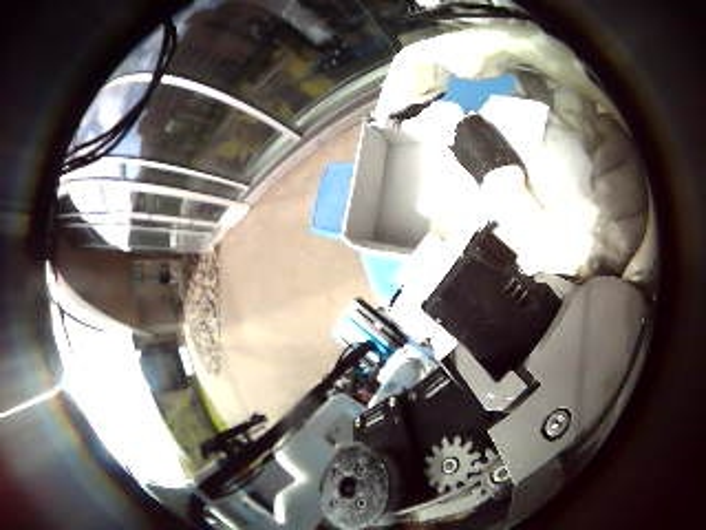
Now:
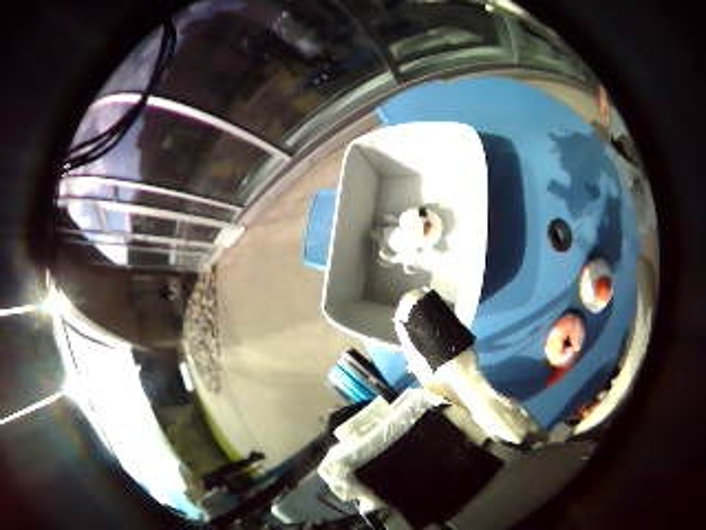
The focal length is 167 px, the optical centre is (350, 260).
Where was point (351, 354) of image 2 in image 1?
[358, 301]
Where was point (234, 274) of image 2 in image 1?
[238, 254]
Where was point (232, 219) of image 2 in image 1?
[238, 198]
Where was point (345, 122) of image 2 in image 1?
[355, 104]
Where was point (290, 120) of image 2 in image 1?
[299, 101]
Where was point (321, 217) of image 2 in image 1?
[331, 187]
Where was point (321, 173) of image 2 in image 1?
[329, 152]
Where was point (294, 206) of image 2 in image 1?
[301, 184]
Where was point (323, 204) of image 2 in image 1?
[335, 174]
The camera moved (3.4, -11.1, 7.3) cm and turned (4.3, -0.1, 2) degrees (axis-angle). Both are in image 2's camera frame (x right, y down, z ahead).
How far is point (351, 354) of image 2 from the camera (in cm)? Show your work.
Same point in image 1: (358, 301)
Lens distortion: too large to triangulate
Estimated depth ~ 50.2 cm
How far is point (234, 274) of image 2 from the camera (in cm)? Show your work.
Same point in image 1: (238, 254)
Lens distortion: too large to triangulate
Estimated depth ~ 258.0 cm
